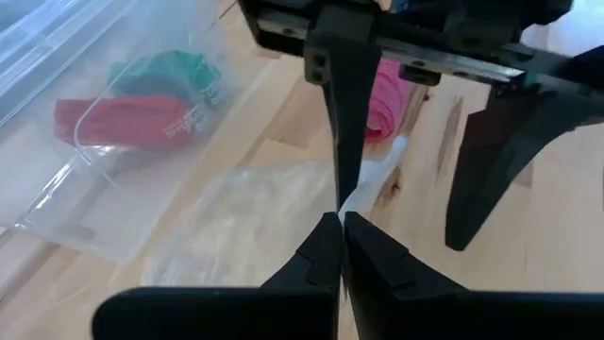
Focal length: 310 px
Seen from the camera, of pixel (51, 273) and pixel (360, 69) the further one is pixel (51, 273).
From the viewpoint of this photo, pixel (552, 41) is 31.4 cm away.
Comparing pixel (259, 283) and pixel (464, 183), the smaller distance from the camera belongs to pixel (464, 183).
